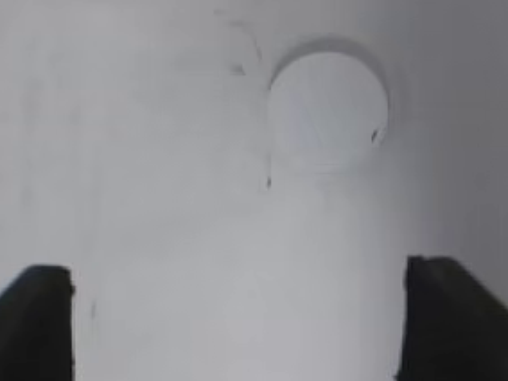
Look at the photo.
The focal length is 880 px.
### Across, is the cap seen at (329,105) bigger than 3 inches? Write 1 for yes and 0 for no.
0

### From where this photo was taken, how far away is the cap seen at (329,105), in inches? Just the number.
10.9

